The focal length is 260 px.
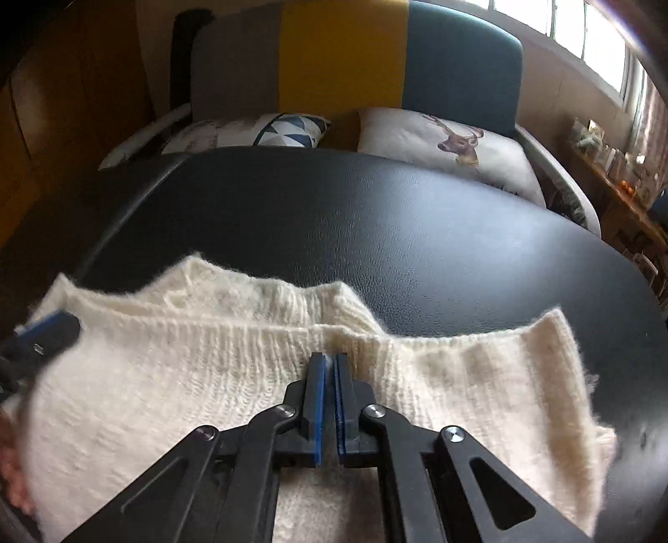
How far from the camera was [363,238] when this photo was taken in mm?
182

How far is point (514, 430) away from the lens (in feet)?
0.297

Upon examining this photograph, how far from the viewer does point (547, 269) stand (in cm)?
16.6

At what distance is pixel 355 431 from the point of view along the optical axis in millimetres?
71

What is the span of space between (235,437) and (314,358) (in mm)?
53

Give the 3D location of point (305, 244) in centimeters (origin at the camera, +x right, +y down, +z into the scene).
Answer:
(-1.6, -3.3, 17.8)

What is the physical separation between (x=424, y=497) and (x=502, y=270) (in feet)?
0.582

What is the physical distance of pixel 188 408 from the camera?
10.3cm

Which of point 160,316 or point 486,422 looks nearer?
point 486,422

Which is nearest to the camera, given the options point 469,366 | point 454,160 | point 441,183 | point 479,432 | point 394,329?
point 479,432

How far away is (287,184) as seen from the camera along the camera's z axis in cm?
22.8

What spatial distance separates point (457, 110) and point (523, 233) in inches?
23.97

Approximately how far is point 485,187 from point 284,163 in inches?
9.11

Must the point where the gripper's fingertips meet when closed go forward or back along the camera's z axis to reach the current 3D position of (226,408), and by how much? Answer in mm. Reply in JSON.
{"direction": "back", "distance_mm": 25}

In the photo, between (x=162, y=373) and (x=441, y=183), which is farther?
(x=441, y=183)

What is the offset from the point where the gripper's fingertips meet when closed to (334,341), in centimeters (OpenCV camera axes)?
(0.1, -1.3, -0.8)

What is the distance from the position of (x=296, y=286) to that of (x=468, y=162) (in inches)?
20.73

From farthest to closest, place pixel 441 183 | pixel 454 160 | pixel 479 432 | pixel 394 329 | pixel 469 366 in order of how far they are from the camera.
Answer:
pixel 454 160
pixel 441 183
pixel 394 329
pixel 469 366
pixel 479 432

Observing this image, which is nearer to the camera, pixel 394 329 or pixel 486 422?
pixel 486 422

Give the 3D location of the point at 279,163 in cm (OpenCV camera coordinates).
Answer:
(-5.4, -14.2, 25.6)

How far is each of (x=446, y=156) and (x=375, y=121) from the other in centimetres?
20.4

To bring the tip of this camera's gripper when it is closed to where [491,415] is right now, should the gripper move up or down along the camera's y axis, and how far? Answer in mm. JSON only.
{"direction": "down", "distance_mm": 25}

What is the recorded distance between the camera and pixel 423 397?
10.5 cm

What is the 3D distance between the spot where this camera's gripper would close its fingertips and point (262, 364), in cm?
3.5

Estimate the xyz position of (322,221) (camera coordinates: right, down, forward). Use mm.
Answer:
(-5, -55, 194)

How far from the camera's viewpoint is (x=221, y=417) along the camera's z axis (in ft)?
0.332

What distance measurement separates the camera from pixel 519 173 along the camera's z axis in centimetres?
43.3
